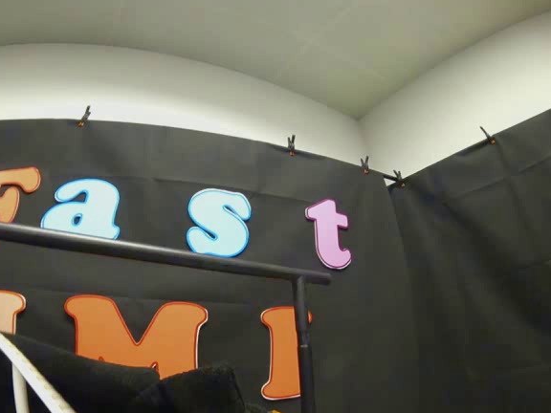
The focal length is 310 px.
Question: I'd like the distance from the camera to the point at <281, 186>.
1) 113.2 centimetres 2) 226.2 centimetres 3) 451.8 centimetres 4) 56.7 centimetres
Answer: 1

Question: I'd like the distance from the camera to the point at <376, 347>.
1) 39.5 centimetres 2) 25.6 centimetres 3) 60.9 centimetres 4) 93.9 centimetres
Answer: 4

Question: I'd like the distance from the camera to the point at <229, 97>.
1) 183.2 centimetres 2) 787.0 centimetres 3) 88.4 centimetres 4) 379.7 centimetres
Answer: 1

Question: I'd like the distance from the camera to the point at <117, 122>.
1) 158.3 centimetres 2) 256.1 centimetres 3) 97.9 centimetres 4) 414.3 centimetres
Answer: 3

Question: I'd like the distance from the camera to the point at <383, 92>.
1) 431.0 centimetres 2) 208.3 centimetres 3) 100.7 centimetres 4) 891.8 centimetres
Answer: 2

